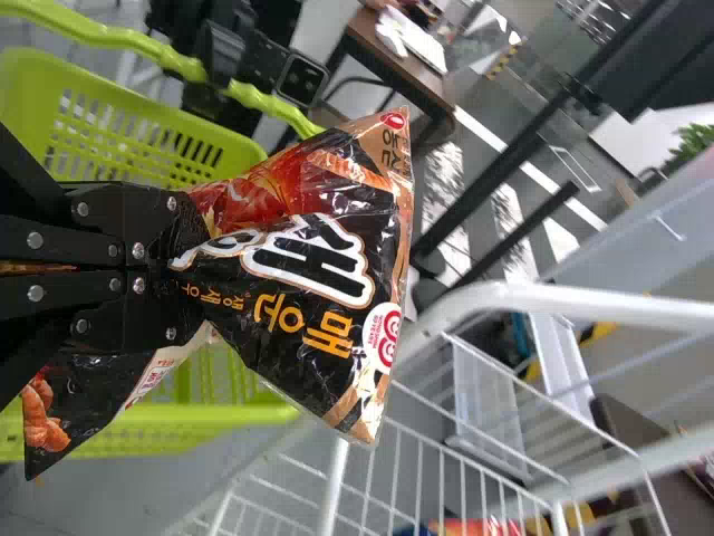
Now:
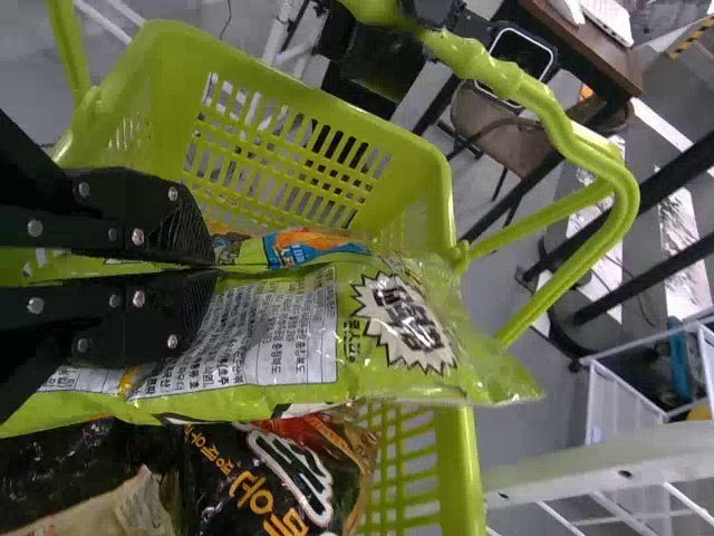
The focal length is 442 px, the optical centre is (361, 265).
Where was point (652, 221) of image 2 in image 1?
[487, 215]
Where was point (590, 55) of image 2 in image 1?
[413, 80]
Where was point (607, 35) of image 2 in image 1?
[426, 64]
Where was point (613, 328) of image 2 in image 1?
hidden
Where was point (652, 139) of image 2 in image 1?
[479, 145]
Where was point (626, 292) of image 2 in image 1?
[472, 274]
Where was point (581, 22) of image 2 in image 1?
[405, 55]
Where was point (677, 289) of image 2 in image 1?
[513, 269]
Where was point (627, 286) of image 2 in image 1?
[473, 270]
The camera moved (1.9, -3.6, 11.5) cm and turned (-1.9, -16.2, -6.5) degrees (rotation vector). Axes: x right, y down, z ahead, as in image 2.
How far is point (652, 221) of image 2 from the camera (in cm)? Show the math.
In image 1: (487, 215)
Lens distortion: small
With the camera's turn undone = (487, 215) rotated by (1.9, 16.2, 6.5) degrees = (646, 217)
Parallax in x = 646 - 652 = -6 px, too small to triangulate
Estimated depth: about 298.4 cm
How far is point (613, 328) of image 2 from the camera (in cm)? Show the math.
In image 1: hidden, so can't triangulate
Estimated depth: about 198.1 cm
